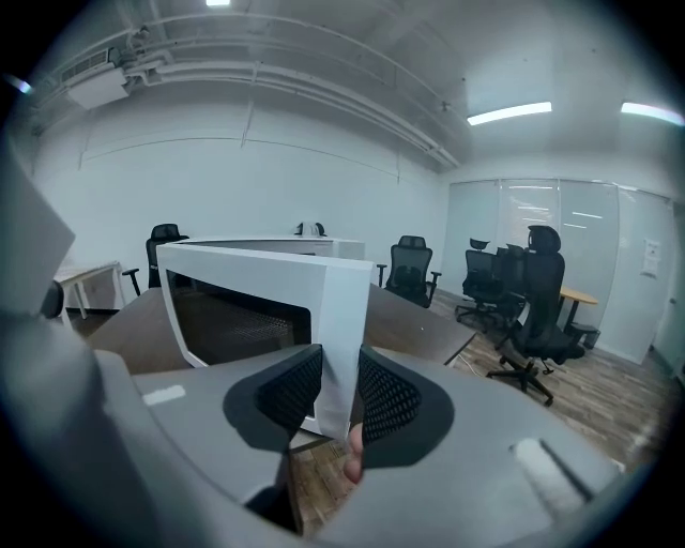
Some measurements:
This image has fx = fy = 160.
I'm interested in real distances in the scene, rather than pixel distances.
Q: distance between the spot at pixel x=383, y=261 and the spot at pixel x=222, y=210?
2.48 m

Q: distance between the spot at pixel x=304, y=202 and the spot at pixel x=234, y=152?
1.07 m

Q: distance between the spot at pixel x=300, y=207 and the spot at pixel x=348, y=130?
1.47 m

